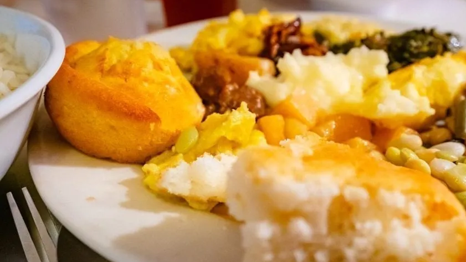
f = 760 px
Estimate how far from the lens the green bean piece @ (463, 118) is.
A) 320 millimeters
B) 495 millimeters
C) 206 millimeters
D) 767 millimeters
A)

